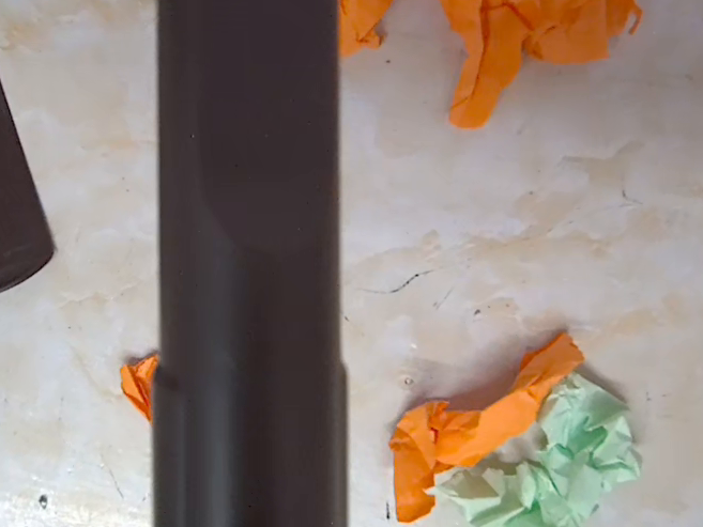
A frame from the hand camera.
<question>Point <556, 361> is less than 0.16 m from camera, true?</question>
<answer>no</answer>
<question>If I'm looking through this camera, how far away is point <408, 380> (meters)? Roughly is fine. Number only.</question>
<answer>0.29</answer>
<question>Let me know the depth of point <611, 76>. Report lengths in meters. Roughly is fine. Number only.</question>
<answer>0.29</answer>
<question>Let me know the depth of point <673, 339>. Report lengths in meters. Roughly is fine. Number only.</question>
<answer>0.29</answer>
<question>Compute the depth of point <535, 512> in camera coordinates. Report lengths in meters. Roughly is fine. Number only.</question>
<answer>0.27</answer>
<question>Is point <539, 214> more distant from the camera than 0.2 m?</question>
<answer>yes</answer>
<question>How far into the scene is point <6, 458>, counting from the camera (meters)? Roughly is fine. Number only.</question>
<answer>0.28</answer>
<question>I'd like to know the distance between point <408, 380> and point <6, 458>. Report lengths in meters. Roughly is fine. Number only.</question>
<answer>0.17</answer>
